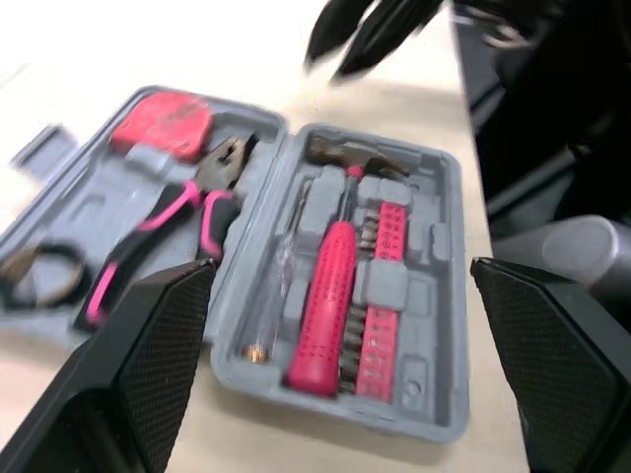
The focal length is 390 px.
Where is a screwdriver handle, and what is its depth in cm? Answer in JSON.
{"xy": [312, 373], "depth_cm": 17.4}
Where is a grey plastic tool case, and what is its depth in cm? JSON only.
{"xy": [93, 182], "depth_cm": 23.7}
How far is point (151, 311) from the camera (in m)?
0.07
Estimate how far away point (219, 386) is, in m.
0.18
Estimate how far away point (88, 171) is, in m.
0.24
